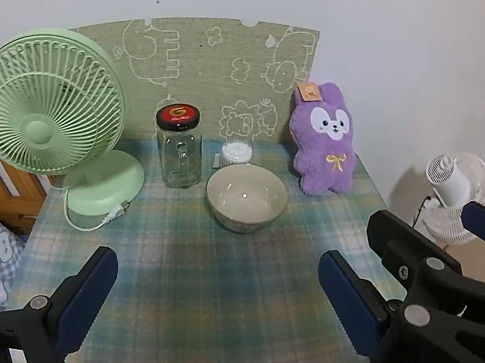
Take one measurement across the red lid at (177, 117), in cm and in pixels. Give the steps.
Real span ≈ 7.0 cm
Edges: (156, 117), (199, 117)
Apparent span = 199 − 156 = 43 px
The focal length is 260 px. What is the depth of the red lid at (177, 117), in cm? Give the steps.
Depth = focal length × real span ÷ apparent span = 260 × 7.0 ÷ 43 = 42.3 cm
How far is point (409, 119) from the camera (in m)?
0.544
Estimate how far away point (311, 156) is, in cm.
45.6
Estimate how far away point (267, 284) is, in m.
0.344
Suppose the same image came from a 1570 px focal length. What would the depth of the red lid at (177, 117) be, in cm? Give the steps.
Depth = focal length × real span ÷ apparent span = 1570 × 7.0 ÷ 43 = 255.6 cm
